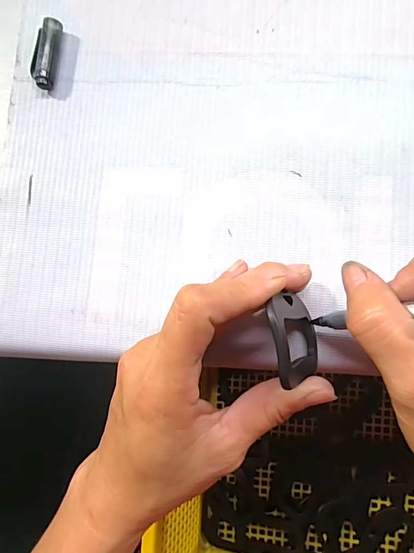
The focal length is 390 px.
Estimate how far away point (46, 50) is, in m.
0.227
